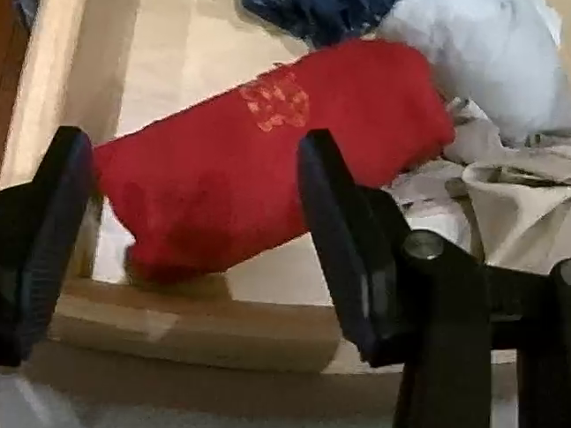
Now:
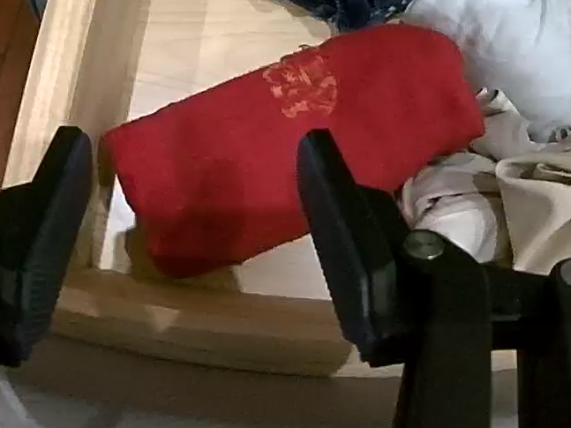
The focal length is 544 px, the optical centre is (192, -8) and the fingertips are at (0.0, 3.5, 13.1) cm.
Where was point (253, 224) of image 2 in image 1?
[239, 233]
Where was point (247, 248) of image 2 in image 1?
[235, 255]
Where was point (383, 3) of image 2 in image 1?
[356, 20]
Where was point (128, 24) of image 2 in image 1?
[113, 46]
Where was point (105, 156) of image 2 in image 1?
[95, 171]
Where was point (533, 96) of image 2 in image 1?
[504, 103]
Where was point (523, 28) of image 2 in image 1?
[494, 38]
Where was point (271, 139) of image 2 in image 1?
[249, 152]
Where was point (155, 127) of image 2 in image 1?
[141, 143]
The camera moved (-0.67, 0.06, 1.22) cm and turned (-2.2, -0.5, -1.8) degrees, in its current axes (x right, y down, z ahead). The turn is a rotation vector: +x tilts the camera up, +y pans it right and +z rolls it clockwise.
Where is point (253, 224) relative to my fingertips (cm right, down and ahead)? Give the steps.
In image 1: (239, 233)
Lens distortion: too large to triangulate
Depth ~ 16.5 cm
Right of the camera ~ 2.0 cm
Down from the camera ~ 7.6 cm
Offset = (right, down, depth) - fingertips = (2.0, 7.6, 16.5) - (0.0, 3.5, 13.1) = (2.0, 4.1, 3.4) cm
Would closing now pinch that exact spot? no
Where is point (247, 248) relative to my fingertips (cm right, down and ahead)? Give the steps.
In image 1: (235, 255)
Lens distortion: too large to triangulate
Depth ~ 16.7 cm
Right of the camera ~ 1.8 cm
Down from the camera ~ 8.6 cm
Offset = (right, down, depth) - fingertips = (1.8, 8.6, 16.7) - (0.0, 3.5, 13.1) = (1.8, 5.1, 3.6) cm
Would closing now pinch that exact spot? no
